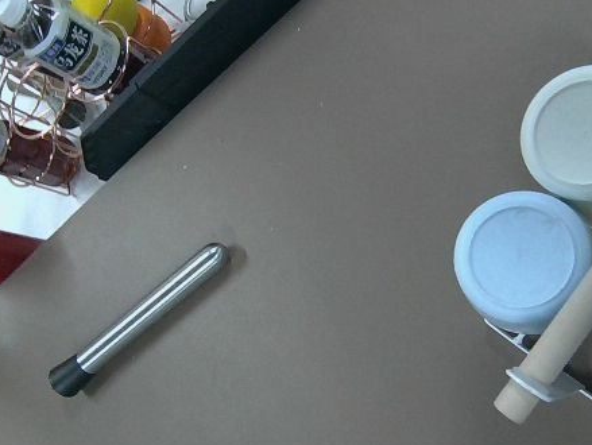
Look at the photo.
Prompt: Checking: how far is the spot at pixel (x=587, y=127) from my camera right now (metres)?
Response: I'd say 0.260 metres.

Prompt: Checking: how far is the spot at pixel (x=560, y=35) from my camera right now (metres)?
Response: I'd say 0.434 metres.

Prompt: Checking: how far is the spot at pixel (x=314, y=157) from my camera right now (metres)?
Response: I'd say 0.515 metres.

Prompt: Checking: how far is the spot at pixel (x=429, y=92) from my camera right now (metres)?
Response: I'd say 0.475 metres.

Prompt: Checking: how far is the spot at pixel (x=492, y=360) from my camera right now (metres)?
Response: I'd say 0.410 metres.

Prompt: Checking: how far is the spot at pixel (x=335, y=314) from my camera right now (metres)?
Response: I'd say 0.476 metres.

